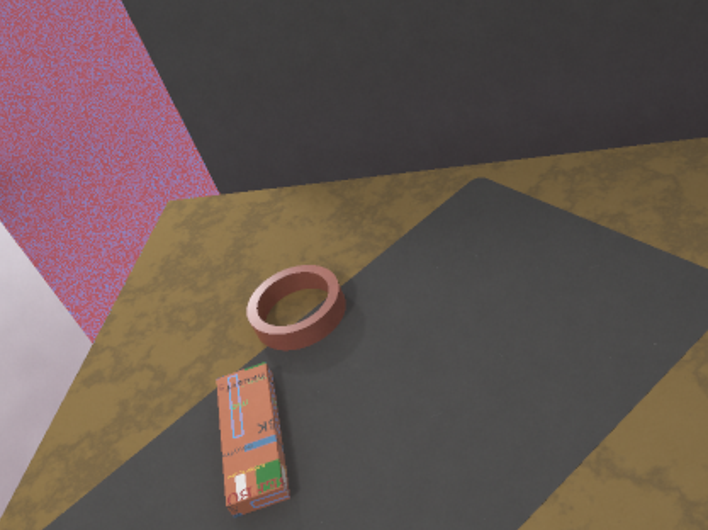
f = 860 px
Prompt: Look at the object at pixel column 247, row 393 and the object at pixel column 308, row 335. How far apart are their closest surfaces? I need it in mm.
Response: 30

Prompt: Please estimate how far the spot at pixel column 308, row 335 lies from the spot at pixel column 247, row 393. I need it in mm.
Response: 85

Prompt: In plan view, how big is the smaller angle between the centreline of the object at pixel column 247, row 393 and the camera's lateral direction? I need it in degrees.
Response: 80

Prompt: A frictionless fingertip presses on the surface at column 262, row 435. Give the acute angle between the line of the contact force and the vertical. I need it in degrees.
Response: 0

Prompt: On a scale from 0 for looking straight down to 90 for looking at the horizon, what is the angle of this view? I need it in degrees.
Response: 51

